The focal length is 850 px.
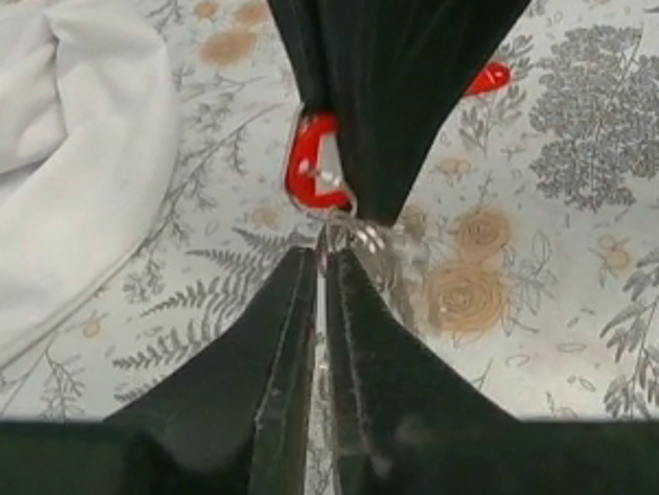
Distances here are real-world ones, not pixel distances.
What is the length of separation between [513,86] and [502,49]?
0.037 meters

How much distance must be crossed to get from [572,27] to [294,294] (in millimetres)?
462

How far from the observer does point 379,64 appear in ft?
0.609

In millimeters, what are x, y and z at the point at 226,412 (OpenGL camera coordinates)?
(-10, -15, -82)

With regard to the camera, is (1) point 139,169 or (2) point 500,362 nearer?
(2) point 500,362

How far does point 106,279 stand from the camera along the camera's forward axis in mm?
461

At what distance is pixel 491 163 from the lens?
1.541ft

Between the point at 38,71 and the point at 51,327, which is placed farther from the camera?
the point at 38,71

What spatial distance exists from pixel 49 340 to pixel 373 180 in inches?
11.66

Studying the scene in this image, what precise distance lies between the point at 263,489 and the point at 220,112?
1.580 ft

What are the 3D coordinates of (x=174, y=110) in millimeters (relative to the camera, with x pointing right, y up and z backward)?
(-94, 83, -512)

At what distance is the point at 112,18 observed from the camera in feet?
1.693

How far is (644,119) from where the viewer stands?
470 millimetres

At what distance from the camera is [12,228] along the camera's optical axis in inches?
18.63

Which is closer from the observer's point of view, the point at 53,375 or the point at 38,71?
the point at 53,375

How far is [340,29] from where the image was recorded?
0.583 ft

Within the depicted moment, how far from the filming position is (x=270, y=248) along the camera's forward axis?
45.8 cm
